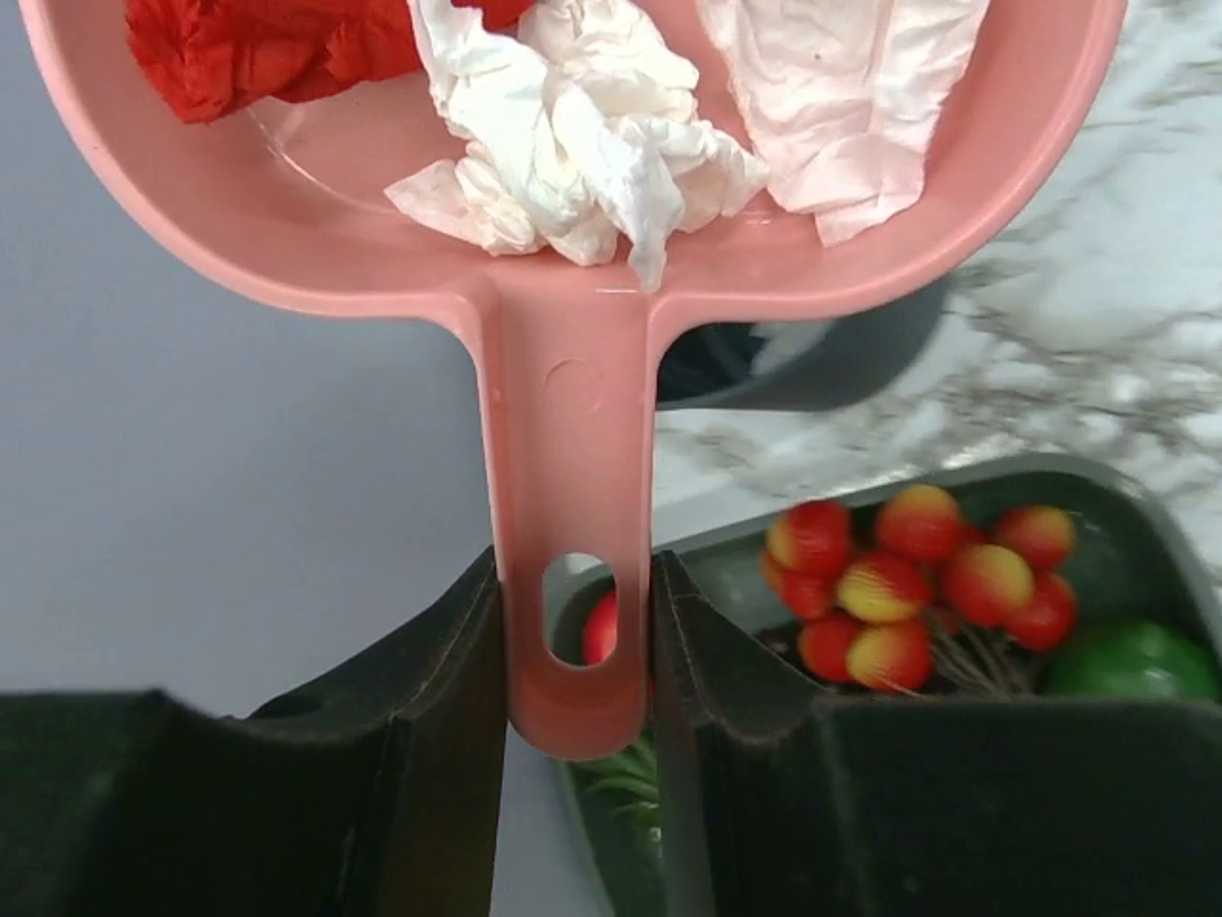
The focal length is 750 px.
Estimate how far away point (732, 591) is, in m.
0.47
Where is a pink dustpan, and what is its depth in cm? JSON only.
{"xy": [264, 199], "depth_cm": 11.9}
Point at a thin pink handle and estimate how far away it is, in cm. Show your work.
Pixel: (566, 371)
Opposite edges: (495, 527), (650, 509)
Size in pixels = sqrt((650 - 495)**2 + (527 - 509)**2) = 156 px
True size ~ 2.5 cm
Depth = focal length * true size / size in pixels = 750 * 2.5 / 156 = 12.0 cm
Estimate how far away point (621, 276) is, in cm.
11.2
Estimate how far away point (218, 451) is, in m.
0.35
